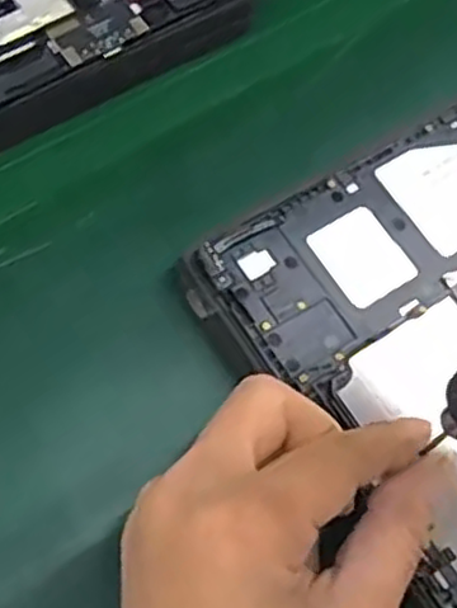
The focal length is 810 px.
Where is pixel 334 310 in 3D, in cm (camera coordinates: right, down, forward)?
(3.6, 0.2, 28.7)

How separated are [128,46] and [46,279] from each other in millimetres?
105

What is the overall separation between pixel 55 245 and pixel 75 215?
0.015 m

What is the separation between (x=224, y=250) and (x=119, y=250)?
0.046 m

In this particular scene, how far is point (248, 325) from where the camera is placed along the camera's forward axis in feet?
0.924

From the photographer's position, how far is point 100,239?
12.27 inches

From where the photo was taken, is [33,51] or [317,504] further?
[33,51]

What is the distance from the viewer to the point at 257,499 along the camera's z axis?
0.206 meters

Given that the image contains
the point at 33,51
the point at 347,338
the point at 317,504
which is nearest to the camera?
the point at 317,504

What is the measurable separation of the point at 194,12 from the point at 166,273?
11.8 cm

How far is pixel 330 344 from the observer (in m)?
0.281

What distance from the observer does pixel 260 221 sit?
11.65 inches

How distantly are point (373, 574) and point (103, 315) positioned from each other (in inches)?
5.26

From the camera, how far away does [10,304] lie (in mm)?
300

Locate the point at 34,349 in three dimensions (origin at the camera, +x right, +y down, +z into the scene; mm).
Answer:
(-72, 17, 296)

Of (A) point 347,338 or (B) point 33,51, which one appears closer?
(A) point 347,338

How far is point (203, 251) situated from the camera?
287 mm

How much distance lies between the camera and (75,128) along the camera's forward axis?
0.324 m

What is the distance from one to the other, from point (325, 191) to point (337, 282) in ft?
0.121

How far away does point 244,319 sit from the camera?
28.2 cm

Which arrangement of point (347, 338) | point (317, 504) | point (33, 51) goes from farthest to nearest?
1. point (33, 51)
2. point (347, 338)
3. point (317, 504)

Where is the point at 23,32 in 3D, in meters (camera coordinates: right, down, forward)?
(-0.085, -0.113, 0.329)

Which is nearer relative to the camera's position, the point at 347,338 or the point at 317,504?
the point at 317,504
